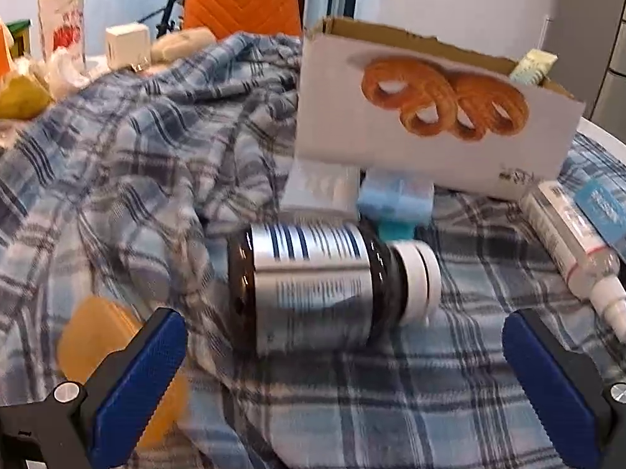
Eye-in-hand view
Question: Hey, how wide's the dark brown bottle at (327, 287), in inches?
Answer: 1.9 inches, roughly.

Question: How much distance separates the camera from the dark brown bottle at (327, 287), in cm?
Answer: Estimated at 13.4 centimetres.

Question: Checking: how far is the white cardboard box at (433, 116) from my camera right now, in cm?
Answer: It's roughly 25.5 centimetres from the lens.

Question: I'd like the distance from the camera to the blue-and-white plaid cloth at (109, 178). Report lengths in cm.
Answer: Depth: 22.3 centimetres.

